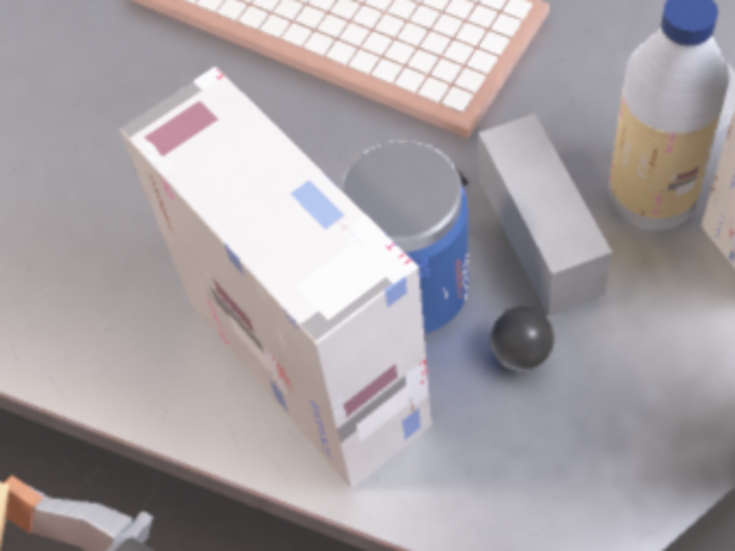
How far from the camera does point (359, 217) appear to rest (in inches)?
24.56

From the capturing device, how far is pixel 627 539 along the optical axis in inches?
28.69

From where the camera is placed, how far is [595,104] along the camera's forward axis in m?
0.886

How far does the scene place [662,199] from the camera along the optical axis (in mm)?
798

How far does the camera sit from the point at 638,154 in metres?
0.769
